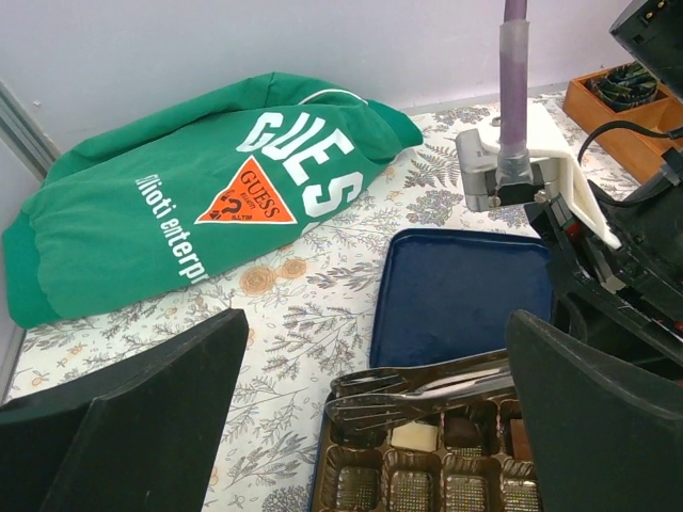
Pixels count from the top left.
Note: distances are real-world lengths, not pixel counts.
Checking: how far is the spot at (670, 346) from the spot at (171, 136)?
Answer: 57.8cm
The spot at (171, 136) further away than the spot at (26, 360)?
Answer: Yes
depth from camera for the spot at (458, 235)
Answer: 50.6cm
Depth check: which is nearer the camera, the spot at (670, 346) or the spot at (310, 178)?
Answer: The spot at (670, 346)
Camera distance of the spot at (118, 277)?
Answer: 48.7cm
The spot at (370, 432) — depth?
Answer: 36.7cm
